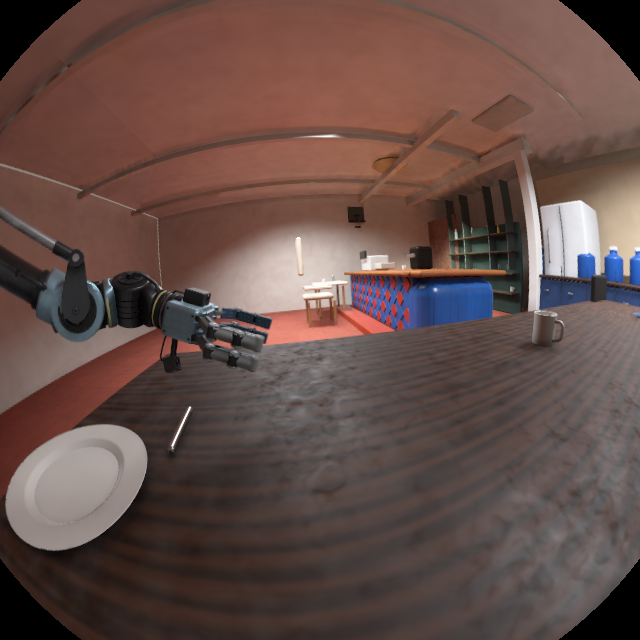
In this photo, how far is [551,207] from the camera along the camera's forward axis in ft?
6.78

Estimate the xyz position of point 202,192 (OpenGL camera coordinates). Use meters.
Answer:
(-2.689, 2.918, -4.519)

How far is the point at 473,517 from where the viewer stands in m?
0.14

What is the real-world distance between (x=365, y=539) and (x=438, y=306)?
2747mm

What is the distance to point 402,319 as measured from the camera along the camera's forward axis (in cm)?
316.9

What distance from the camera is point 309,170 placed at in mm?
4450

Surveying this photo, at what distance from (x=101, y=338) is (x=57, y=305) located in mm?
5098

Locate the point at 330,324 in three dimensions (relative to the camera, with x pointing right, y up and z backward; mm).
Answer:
(198, -85, -4538)

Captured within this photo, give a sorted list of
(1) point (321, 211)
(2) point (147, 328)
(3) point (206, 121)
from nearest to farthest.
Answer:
1. (3) point (206, 121)
2. (2) point (147, 328)
3. (1) point (321, 211)

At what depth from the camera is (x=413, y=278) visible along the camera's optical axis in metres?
2.75

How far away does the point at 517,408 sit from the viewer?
0.29 meters

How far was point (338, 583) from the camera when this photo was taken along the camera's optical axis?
0.352 feet

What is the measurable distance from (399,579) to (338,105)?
3.68 metres

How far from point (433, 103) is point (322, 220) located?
457.2 centimetres

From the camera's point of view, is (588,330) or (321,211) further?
(321,211)

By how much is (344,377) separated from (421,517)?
0.36m

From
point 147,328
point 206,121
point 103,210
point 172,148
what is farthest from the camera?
point 147,328

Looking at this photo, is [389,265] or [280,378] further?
[389,265]

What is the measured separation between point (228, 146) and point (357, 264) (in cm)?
473.4

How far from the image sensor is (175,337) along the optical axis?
0.30 m

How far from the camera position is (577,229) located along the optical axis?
1.72 meters

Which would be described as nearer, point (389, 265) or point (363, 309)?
point (389, 265)

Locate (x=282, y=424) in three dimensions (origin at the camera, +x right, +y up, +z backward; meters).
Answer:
(-0.059, -0.166, -0.354)
